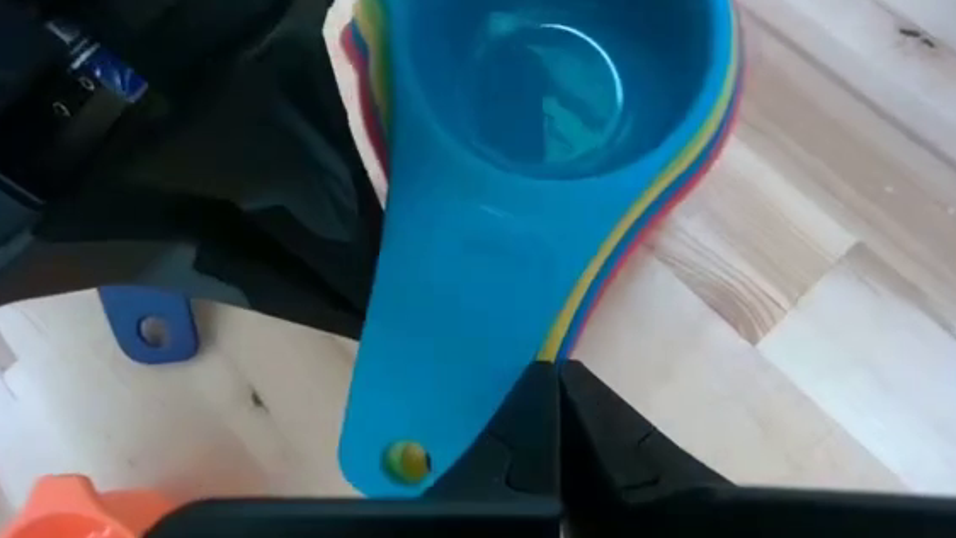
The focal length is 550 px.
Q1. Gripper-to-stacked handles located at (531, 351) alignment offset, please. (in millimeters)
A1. Left 4 millimeters and up 7 millimeters

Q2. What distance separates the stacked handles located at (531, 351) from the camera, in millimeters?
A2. 108 millimeters

